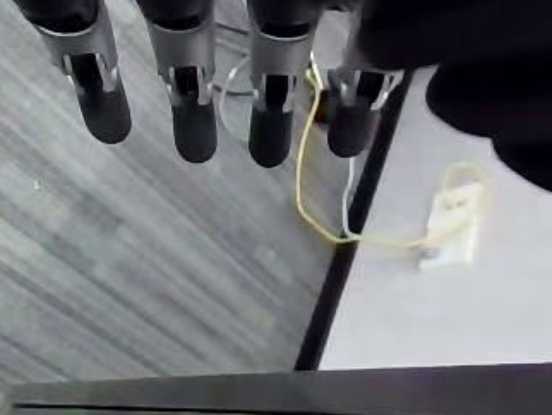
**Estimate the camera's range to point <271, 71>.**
0.154 m

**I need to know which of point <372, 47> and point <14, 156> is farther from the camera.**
Point <14, 156>

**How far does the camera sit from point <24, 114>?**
0.663 m

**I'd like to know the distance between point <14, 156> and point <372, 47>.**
0.659 m

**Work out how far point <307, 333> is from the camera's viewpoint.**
0.872 m

